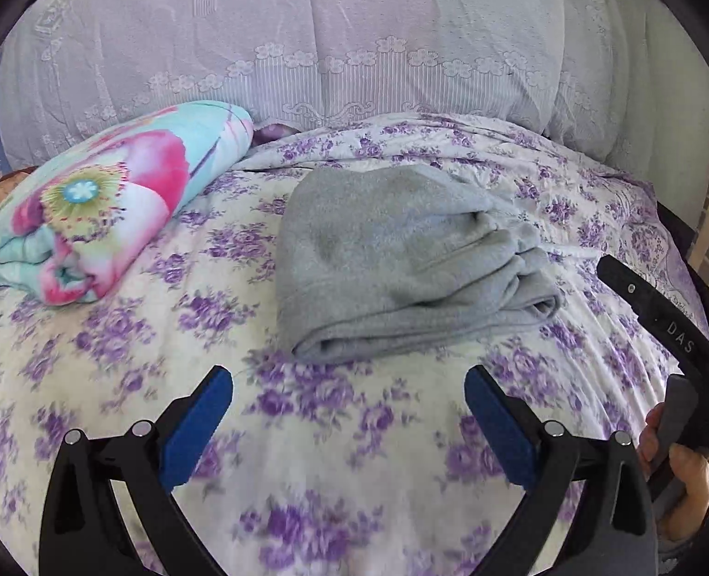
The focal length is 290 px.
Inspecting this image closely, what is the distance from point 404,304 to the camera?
7.33 inches

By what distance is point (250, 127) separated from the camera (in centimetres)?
43.3

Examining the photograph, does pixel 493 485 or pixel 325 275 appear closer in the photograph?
pixel 493 485

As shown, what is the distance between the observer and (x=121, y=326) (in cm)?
16.3

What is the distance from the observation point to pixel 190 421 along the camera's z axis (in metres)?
0.074

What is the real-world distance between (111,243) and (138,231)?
0.036m

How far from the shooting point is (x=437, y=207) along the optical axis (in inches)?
8.96

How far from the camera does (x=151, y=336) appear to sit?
167 millimetres

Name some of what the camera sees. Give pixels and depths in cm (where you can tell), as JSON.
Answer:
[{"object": "purple-flowered bedspread", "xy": [331, 449], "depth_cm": 13.7}, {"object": "rolled floral blanket", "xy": [101, 203]}]

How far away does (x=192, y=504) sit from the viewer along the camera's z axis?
0.096 m

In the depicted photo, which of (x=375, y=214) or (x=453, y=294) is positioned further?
(x=375, y=214)

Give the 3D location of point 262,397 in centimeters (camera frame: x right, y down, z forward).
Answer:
(-5.5, 6.5, 15.6)

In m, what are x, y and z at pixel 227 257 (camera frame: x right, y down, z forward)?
(-0.122, -0.030, 0.253)

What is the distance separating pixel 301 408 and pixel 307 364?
3.3 centimetres

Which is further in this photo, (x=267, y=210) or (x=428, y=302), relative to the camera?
(x=267, y=210)

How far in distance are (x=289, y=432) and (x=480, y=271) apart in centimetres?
17.1

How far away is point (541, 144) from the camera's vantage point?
1.371ft

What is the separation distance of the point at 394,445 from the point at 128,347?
191 mm
